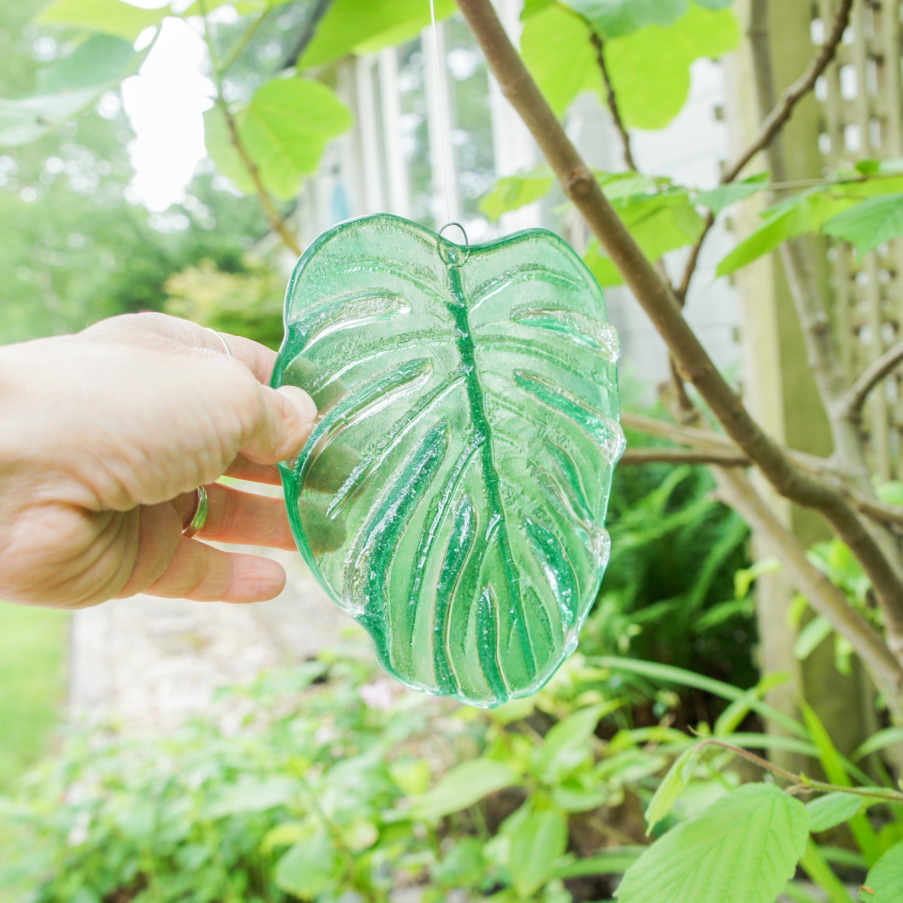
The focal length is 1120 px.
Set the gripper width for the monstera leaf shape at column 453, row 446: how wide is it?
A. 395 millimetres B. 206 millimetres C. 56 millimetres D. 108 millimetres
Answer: D.
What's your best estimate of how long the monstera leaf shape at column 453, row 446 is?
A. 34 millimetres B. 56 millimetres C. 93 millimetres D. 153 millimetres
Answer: D.
